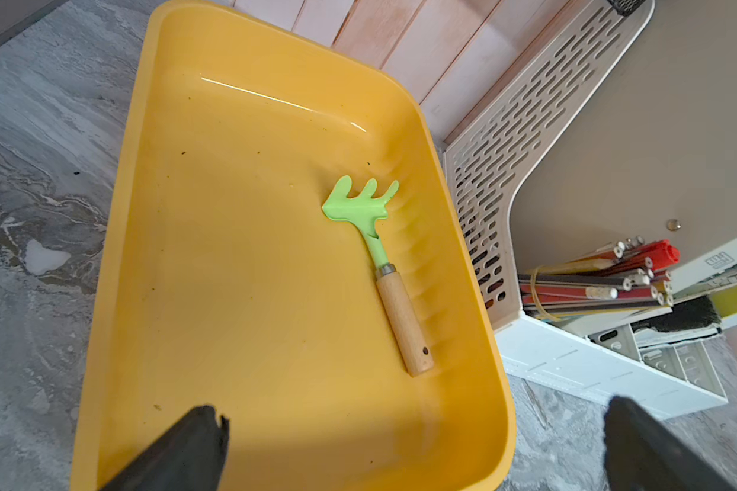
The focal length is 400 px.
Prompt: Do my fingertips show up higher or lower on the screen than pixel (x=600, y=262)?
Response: lower

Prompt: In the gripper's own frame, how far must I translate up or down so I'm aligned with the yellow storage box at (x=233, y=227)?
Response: down: 7.2 cm

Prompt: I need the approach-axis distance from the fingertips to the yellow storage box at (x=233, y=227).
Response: 19.8 cm

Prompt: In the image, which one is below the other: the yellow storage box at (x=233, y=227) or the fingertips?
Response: the fingertips

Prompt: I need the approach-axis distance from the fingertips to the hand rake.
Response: 23.0 cm

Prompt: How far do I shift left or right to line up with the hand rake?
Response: left: 3.0 cm

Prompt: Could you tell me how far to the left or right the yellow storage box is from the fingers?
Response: left: 13.5 cm

